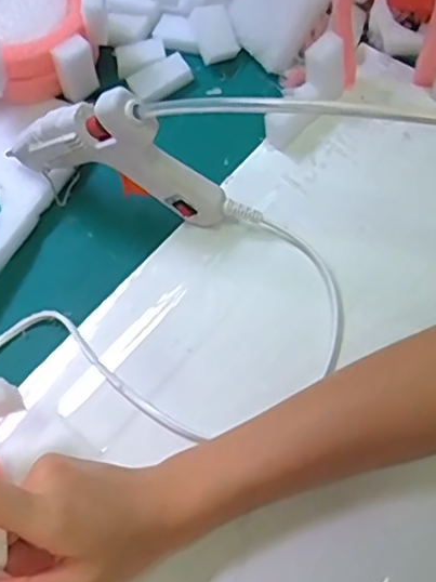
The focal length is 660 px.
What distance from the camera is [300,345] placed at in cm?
39.7

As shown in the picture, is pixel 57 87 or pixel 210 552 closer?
pixel 210 552

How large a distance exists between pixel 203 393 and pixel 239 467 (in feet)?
0.211

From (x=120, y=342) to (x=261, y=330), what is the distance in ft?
0.287

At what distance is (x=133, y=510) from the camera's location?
31.2cm

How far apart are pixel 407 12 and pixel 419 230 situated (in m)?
0.192

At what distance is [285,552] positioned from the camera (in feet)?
1.165

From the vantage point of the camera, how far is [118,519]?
0.305 m

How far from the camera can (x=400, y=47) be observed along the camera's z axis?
1.542 feet

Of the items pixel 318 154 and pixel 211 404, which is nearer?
pixel 211 404

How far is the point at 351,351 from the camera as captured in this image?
39.3 cm

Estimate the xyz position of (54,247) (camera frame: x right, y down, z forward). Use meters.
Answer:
(-0.114, -0.032, 0.467)

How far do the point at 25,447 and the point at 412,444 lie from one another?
21.9cm

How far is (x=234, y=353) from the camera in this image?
40.2 cm

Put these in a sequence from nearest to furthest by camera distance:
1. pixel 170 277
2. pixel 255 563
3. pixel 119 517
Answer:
pixel 119 517
pixel 255 563
pixel 170 277

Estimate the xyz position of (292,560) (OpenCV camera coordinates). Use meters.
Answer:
(0.040, 0.142, 0.353)

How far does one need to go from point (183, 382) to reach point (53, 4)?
0.957 feet

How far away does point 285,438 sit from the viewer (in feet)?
1.132

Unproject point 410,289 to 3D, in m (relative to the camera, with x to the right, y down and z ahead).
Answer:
(0.122, -0.001, 0.408)

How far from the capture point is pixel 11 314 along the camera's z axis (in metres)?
0.445

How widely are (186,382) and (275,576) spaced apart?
0.116 metres

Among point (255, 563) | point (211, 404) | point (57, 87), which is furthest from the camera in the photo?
point (57, 87)
